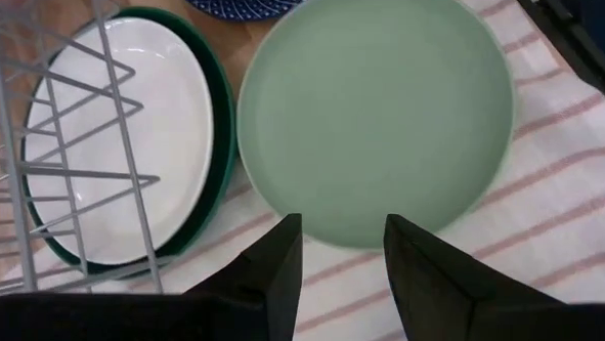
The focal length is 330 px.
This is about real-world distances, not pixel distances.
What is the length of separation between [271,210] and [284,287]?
191 mm

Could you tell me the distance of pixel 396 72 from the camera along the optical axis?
9.96 inches

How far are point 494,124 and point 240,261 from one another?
211mm

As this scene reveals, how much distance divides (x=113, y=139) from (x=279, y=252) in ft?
1.051

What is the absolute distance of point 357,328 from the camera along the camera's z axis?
0.262 meters

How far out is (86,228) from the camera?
12.85 inches

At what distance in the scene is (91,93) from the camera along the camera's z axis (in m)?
0.336

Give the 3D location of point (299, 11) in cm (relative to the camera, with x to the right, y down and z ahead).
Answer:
(-0.2, -12.4, 25.9)

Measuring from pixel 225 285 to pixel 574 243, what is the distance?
25.6 cm

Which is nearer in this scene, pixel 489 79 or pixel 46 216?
pixel 489 79

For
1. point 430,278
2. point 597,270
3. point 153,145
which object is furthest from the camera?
point 153,145

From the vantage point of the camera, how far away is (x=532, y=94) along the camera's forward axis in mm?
226

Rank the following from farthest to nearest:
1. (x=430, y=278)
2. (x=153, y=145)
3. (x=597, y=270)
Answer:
(x=153, y=145) → (x=597, y=270) → (x=430, y=278)

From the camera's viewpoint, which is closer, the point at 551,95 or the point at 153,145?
the point at 551,95

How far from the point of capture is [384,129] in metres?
0.253

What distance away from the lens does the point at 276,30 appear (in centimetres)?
26.2

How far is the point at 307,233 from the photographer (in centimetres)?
25.7

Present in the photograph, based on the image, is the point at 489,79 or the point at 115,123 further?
the point at 115,123

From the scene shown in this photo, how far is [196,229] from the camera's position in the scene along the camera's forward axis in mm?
277

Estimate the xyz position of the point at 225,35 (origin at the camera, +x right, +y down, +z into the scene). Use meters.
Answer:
(-0.073, -0.128, 0.314)

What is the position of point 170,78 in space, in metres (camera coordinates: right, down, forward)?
(-0.124, -0.086, 0.310)

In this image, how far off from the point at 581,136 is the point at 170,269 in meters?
0.350

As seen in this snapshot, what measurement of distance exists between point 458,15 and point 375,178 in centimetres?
12.6
